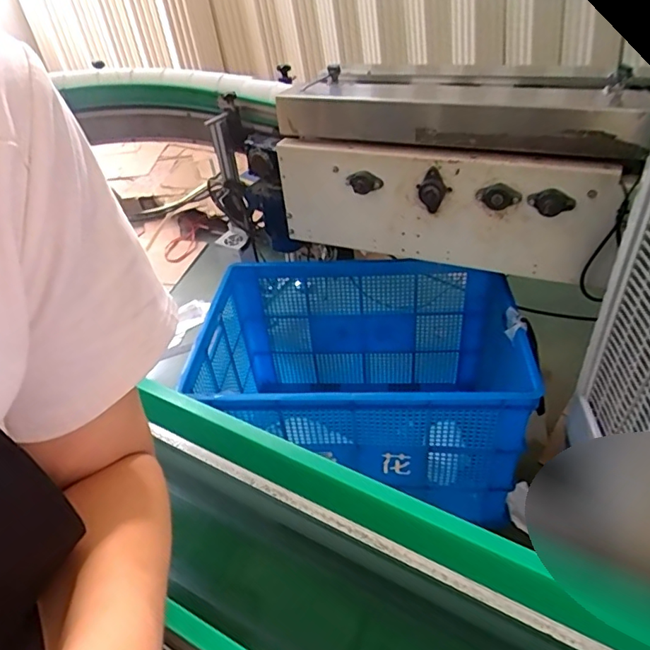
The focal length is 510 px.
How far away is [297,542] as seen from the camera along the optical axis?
1.376ft

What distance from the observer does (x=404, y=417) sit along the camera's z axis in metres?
1.09

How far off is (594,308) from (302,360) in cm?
84.1

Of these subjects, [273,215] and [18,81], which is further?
[273,215]

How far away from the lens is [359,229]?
1268 millimetres

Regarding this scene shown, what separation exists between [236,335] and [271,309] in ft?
0.49

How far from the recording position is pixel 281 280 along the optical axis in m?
1.49

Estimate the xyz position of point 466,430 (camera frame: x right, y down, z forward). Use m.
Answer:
(0.308, 0.230, 1.111)

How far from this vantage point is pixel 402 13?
2.16 m

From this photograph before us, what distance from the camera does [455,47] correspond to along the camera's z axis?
202.5cm

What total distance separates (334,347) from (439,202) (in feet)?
1.99

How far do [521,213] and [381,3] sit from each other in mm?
1638

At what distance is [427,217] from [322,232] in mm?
289

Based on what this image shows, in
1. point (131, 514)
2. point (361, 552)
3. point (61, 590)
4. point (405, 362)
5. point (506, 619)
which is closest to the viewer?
point (61, 590)

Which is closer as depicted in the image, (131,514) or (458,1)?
(131,514)

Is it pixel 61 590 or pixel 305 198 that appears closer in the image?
pixel 61 590

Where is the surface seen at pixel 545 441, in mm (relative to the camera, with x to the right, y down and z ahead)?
(583, 307, 1348)

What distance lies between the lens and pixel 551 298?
1.25 metres

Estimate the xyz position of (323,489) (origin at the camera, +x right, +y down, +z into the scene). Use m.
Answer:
(-0.001, 0.126, 0.393)

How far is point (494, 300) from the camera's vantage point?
1329 millimetres

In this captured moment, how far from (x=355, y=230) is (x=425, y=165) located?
0.27 m

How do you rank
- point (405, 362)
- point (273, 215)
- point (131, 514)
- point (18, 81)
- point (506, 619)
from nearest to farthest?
point (18, 81), point (131, 514), point (506, 619), point (273, 215), point (405, 362)

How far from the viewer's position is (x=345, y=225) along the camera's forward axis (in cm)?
128.7
